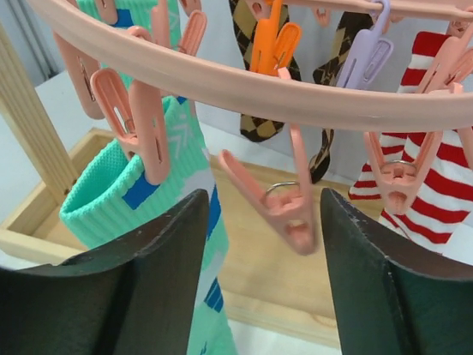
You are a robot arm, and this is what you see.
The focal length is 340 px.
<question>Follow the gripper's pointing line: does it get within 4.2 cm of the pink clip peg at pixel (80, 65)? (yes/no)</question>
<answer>no</answer>
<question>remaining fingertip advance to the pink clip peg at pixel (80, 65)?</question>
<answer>4.1 cm</answer>
